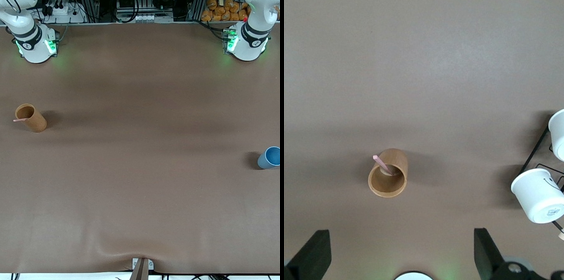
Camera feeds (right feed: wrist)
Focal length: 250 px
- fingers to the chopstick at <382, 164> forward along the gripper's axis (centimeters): 35
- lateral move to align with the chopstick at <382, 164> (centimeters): left by 6
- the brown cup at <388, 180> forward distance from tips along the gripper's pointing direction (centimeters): 44
